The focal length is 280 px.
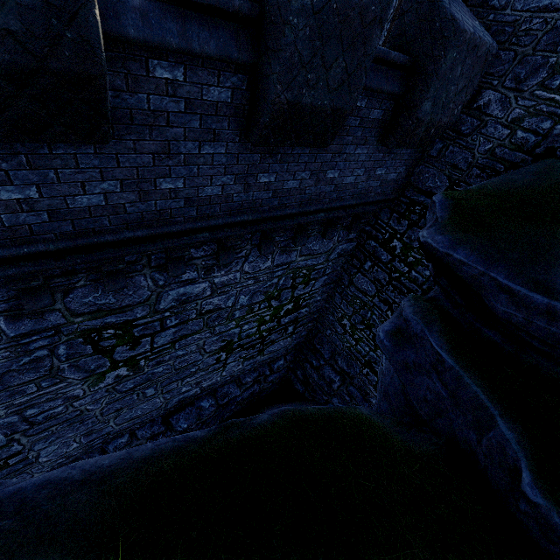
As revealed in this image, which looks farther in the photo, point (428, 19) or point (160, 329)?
point (160, 329)

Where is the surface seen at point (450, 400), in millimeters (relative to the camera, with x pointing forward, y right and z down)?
(3201, 1946, 1376)

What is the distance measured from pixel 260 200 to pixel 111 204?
2183 mm

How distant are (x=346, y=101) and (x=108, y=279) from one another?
4.34 metres

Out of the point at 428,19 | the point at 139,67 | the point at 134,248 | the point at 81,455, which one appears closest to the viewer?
the point at 139,67

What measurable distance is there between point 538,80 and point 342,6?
4382 millimetres

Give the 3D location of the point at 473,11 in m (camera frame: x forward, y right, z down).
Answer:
(5.29, 3.66, -5.07)

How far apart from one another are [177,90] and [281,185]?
2117 millimetres

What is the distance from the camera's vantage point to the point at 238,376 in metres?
10.7

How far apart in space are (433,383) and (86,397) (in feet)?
23.2

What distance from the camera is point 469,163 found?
19.5 ft

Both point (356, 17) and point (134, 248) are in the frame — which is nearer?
point (356, 17)

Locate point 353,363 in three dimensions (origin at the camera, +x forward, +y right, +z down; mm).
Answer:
(10359, 2703, 3092)

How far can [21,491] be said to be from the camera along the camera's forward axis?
240cm

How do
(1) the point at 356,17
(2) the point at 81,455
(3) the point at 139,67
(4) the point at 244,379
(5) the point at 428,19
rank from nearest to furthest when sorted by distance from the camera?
1. (3) the point at 139,67
2. (1) the point at 356,17
3. (5) the point at 428,19
4. (2) the point at 81,455
5. (4) the point at 244,379

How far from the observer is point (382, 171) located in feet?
20.1

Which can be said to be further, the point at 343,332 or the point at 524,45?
the point at 343,332

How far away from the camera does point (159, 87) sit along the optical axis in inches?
113

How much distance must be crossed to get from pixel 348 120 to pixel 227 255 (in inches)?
127

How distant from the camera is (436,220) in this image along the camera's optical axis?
4.34 meters

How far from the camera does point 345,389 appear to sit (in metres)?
10.9

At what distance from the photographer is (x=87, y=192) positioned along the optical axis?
123 inches

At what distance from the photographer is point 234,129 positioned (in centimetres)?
361
